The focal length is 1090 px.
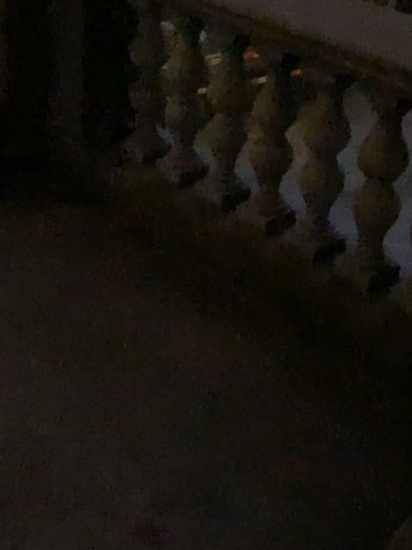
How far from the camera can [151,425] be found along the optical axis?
3.17m

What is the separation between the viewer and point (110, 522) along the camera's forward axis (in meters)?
2.82

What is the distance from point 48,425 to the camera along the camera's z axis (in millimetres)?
3139

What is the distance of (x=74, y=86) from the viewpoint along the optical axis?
4280 mm

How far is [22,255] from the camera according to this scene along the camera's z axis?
3.93m

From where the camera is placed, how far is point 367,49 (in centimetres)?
305

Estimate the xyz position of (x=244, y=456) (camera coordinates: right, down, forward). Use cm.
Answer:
(10, 50, 307)

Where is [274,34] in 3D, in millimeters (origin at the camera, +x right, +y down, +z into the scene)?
(210, -734, 3336)

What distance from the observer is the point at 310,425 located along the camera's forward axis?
3200mm

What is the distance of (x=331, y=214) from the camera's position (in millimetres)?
3551

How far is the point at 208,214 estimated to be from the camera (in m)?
3.91
